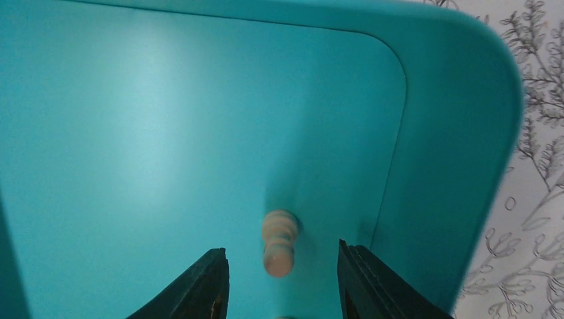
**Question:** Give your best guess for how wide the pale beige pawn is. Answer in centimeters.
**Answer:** 1.2 cm

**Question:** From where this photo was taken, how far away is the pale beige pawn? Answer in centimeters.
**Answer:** 10.4 cm

